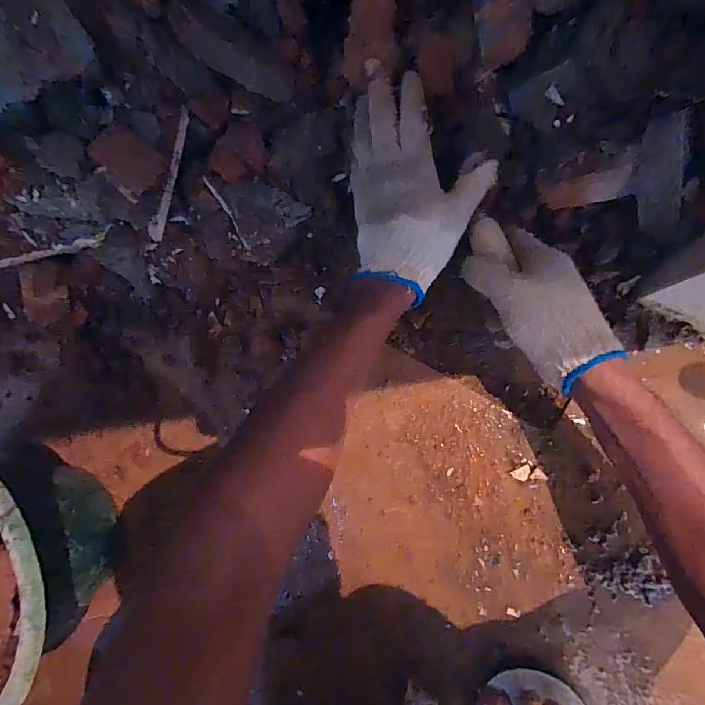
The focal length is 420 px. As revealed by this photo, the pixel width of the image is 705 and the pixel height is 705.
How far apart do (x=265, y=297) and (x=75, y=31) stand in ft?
0.83

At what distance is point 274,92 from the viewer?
399 millimetres

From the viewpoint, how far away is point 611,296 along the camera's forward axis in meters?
0.43

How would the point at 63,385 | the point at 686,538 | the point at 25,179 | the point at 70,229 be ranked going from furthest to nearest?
the point at 63,385 → the point at 70,229 → the point at 25,179 → the point at 686,538

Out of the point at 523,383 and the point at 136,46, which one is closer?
the point at 136,46

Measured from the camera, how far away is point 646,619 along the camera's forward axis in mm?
395

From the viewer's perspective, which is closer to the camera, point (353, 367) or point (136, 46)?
point (136, 46)

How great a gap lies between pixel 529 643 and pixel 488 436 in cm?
21.8

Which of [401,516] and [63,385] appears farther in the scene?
[63,385]

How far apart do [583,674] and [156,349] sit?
576 mm

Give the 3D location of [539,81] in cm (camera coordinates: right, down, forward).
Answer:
(17.0, -24.5, 38.8)

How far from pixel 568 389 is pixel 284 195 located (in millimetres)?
324

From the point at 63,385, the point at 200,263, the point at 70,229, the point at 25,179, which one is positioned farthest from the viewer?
the point at 63,385

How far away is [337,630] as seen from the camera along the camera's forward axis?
1.517 feet

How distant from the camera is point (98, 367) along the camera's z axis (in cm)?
51.3

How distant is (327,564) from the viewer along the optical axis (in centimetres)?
45.4

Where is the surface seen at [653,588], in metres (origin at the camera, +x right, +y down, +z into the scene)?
(0.299, 0.235, 0.393)

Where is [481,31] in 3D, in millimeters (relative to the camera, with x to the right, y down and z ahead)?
(110, -273, 369)

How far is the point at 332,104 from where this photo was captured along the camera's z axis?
0.42 metres

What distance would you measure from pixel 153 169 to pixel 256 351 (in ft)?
0.64

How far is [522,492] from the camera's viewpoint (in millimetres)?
426

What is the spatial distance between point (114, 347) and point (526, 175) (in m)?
0.50

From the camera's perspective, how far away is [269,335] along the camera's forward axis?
471 millimetres
